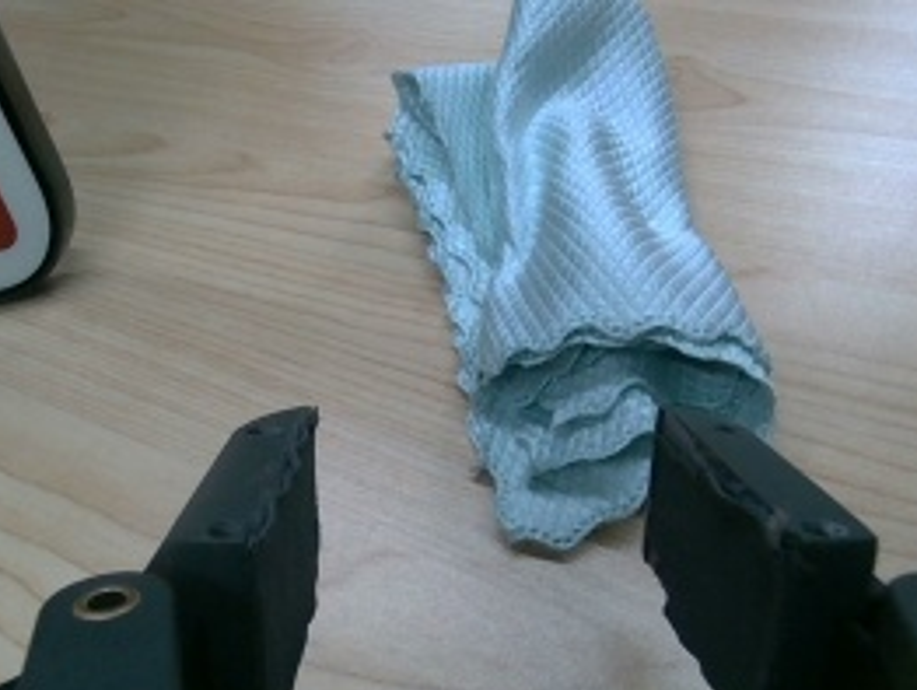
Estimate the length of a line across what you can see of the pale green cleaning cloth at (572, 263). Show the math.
Actual span ≈ 5.8 cm
Endpoints: (448, 307), (689, 223)
Span in pixels = √((689 - 448)² + (307 - 223)²) = 255 px
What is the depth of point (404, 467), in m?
0.160
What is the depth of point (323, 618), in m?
0.144
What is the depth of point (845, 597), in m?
0.068
